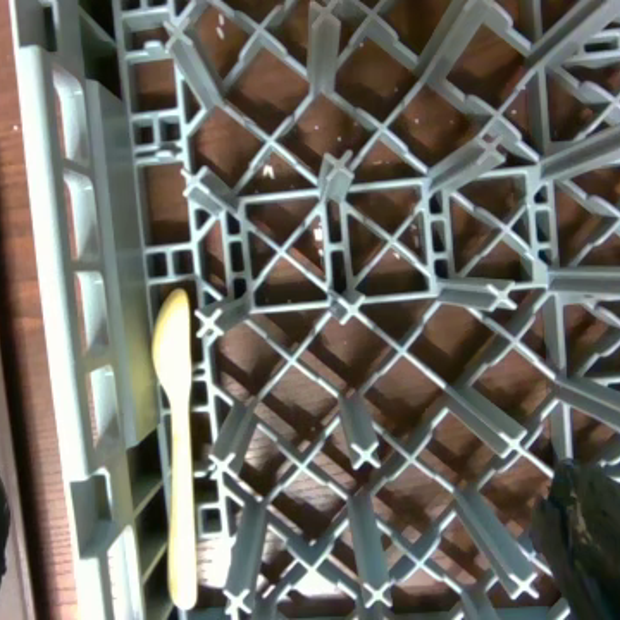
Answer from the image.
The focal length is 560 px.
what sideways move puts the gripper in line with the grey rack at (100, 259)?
left: 7.0 centimeters
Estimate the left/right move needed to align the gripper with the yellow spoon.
left: 4.5 centimeters
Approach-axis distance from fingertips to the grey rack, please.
roughly 15.0 centimeters
